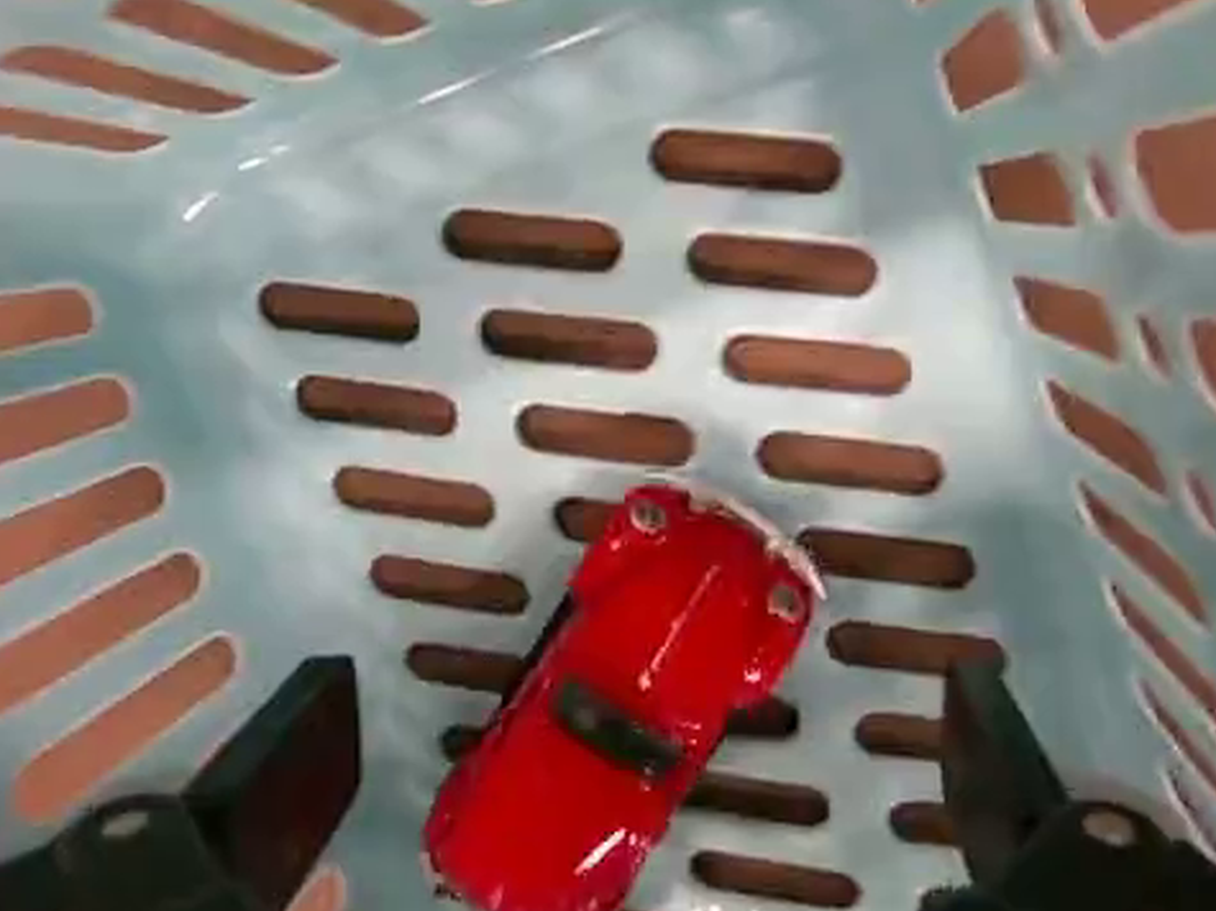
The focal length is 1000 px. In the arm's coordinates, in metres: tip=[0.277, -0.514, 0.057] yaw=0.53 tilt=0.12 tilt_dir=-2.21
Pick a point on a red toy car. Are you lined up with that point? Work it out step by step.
Red toy car: pixel (615, 712)
Going straight down, the gripper lands at: (678, 621)
Error right in the picture ≈ -0.011 m
Error up in the picture ≈ -0.015 m
Picture right, in the arm's axes = (cos(yaw), sin(yaw)) = (cos(0.53), sin(0.53)) = (0.863, 0.506)
Picture up, in the arm's axes = (-sin(yaw), cos(yaw)) = (-0.506, 0.863)
Move = error right × picture right + error up × picture up = -0.011 × (0.863, 0.506) + (-0.015) × (-0.506, 0.863) = (-0.002, -0.019) m
New position = tip + move = (0.277, -0.514) + (-0.002, -0.019) = (0.275, -0.533) m
Distance to move = √((-0.002)² + (-0.019)²) = 0.019 m
Lined up (within 0.02 m)? 0.019 < 0.02, so yes
